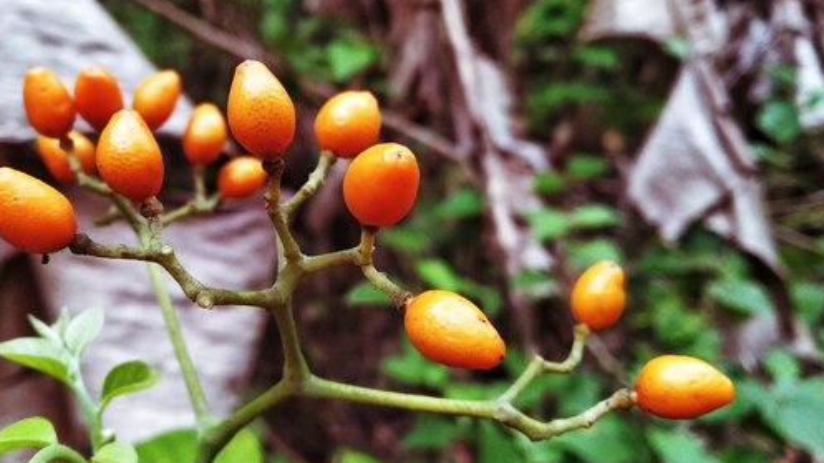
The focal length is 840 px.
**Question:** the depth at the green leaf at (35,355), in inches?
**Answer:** about 5.1 inches

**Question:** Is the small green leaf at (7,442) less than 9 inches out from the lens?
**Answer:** yep

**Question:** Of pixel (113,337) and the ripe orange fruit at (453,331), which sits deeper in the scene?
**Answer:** pixel (113,337)

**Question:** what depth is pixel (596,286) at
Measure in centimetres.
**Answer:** about 13.4 centimetres

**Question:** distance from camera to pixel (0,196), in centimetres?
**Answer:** about 10.6 centimetres

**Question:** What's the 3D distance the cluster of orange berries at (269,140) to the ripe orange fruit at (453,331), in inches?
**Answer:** about 1.4 inches

